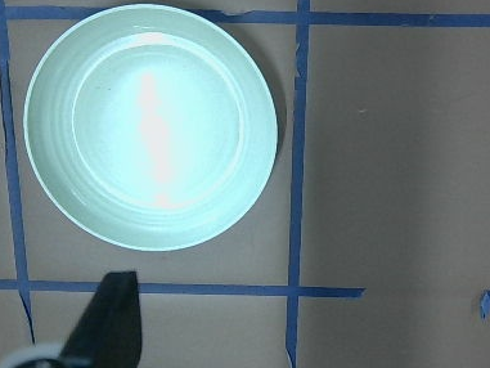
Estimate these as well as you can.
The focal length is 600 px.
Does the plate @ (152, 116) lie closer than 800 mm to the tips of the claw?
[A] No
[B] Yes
[B] Yes

